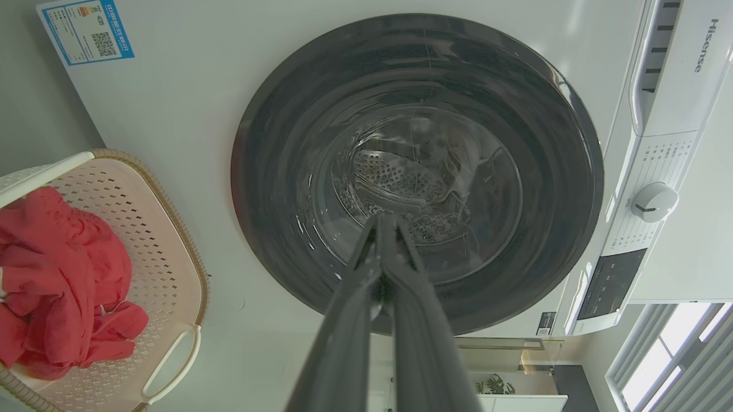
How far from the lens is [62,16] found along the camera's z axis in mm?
385

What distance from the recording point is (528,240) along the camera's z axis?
0.42 metres

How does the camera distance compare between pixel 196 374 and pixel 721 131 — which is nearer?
pixel 721 131

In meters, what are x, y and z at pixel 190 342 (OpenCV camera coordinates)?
(-0.264, 0.205, 0.470)

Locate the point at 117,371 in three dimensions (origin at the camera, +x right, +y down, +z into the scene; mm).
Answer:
(-334, 222, 414)

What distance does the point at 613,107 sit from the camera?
1.128 ft

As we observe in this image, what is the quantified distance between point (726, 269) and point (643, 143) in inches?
13.03

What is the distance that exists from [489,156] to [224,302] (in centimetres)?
55.3

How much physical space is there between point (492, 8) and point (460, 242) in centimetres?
31.4

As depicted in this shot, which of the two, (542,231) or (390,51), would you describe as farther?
(542,231)

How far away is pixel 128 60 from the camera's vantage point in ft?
1.31

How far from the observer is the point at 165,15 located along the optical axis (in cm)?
36.7

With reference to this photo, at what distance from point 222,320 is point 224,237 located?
238 mm

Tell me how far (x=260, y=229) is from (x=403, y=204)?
21.8cm

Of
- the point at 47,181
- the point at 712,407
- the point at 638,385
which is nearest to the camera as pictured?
the point at 47,181

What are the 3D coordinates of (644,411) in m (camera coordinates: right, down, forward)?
(1.927, 1.427, 1.955)

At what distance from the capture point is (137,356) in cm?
43.5

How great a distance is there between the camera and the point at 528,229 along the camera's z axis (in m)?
0.42

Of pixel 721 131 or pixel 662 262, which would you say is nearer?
pixel 721 131

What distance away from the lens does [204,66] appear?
1.276 ft

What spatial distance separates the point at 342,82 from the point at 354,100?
0.03 m

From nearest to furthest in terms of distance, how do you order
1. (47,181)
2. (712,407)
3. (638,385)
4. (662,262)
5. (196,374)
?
(47,181) → (662,262) → (196,374) → (712,407) → (638,385)

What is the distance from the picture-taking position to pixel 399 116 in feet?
1.30
